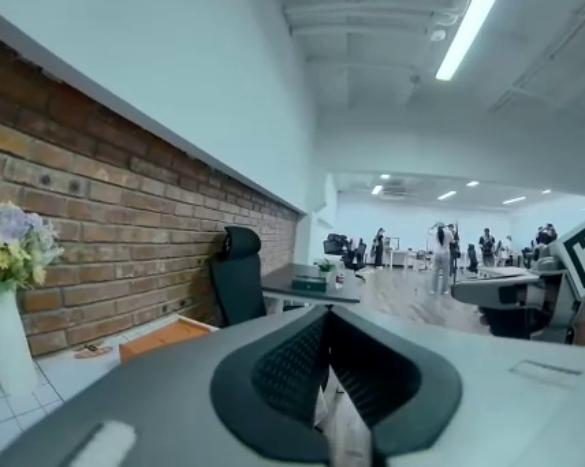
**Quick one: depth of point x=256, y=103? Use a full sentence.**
The distance from the camera to point x=256, y=103 is 105cm.

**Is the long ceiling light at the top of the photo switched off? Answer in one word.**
No

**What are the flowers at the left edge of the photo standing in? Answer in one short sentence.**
The flowers are in a tall white vase.

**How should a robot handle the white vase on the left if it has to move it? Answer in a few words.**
Grip it gently and keep it upright.

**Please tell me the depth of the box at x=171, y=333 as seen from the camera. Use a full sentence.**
The depth of the box at x=171, y=333 is 57cm.

